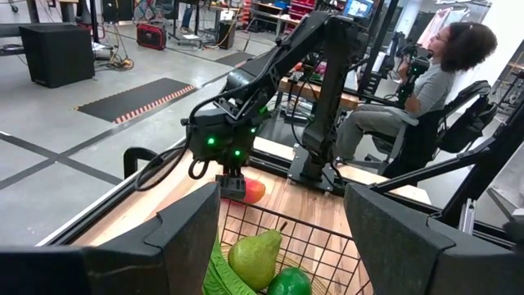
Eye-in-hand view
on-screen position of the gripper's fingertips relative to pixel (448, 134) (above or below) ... below
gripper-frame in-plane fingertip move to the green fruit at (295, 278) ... 39 millimetres right and 268 millimetres down
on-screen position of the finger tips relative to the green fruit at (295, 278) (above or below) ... above
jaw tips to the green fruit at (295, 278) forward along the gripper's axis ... 217 millimetres
